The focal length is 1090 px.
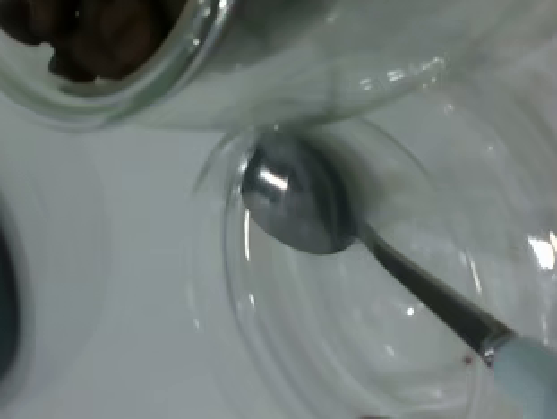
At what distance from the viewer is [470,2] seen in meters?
0.192

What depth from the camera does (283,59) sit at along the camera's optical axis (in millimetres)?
225

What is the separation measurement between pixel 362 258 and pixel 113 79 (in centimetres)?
9.0

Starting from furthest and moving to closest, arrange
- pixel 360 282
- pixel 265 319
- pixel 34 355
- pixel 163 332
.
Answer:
pixel 34 355 → pixel 163 332 → pixel 265 319 → pixel 360 282

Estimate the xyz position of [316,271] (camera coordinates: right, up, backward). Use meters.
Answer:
(0.008, -0.013, -0.232)

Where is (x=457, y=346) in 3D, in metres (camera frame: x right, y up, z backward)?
(0.034, -0.026, -0.210)

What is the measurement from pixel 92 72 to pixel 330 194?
0.255 feet

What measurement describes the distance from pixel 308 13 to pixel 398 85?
0.190ft

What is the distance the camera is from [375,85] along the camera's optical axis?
0.210 meters

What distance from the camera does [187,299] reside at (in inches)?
10.42

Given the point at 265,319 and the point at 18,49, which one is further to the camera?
the point at 265,319

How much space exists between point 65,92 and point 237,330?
0.369 feet

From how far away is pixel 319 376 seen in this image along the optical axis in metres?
0.238

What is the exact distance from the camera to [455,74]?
0.647 feet

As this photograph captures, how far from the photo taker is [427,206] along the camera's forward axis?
20.8 centimetres

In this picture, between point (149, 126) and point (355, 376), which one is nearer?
point (355, 376)

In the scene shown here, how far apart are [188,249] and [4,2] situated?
0.105 m

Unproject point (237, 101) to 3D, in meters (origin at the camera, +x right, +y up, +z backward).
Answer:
(-0.009, 0.024, -0.238)

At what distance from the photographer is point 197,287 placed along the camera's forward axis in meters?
0.261

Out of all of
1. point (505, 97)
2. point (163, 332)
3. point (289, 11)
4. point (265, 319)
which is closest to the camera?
point (289, 11)

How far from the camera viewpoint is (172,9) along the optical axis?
0.446 feet

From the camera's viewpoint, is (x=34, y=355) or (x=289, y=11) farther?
(x=34, y=355)
